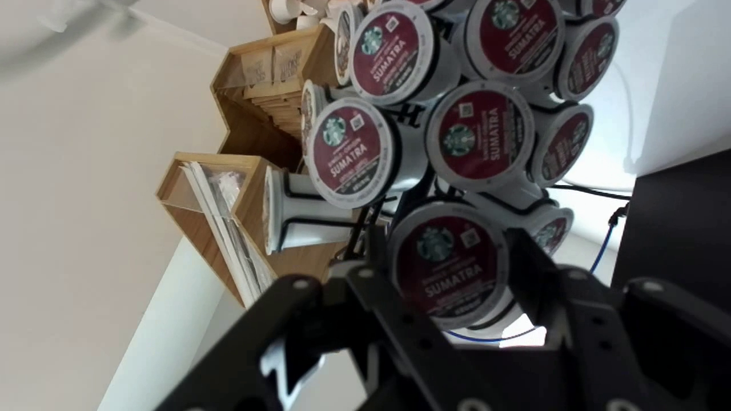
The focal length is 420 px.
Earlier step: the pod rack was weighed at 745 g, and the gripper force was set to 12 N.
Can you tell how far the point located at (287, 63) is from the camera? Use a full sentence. The point located at (287, 63) has a depth from the camera of 414mm.
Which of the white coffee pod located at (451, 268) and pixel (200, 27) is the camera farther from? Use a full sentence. When the white coffee pod located at (451, 268) and pixel (200, 27) are compared by camera distance, the farther is pixel (200, 27).
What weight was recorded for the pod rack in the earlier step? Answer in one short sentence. The pod rack was recorded at 745 g.
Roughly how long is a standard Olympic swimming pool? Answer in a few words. 50 metres long
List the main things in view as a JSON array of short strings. ["coffee pods with dark red lids", "black wire pod rack", "wooden organizer with compartments", "blue cable", "black gripper"]
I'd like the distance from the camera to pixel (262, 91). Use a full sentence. Pixel (262, 91) sits 448mm from the camera.
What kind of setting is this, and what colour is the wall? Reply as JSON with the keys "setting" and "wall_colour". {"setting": "indoors, by a coffee pod rack and a wooden organizer", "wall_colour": "off-white"}
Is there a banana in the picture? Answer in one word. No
